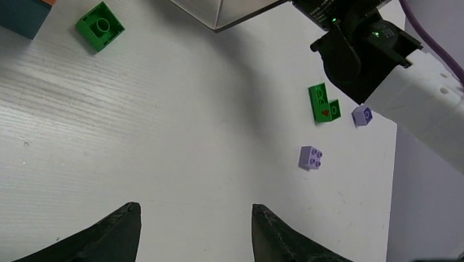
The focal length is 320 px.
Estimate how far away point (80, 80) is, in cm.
31.6
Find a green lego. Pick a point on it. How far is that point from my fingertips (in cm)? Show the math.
Where the fingertips would meet: at (194, 210), depth ~ 14.9 cm
Green lego: at (99, 26), depth ~ 31.3 cm
Forward = object depth - fingertip depth = 31.3 - 14.9 = 16.4 cm
Right of the fingertips ~ -10.0 cm
Down from the fingertips ~ -16.2 cm
Straight-line distance = sqrt(forward**2 + right**2 + down**2) = sqrt(16.4**2 + (-10.0)**2 + (-16.2)**2) = 25.1 cm
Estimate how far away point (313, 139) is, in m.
0.558
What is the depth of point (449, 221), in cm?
71.0
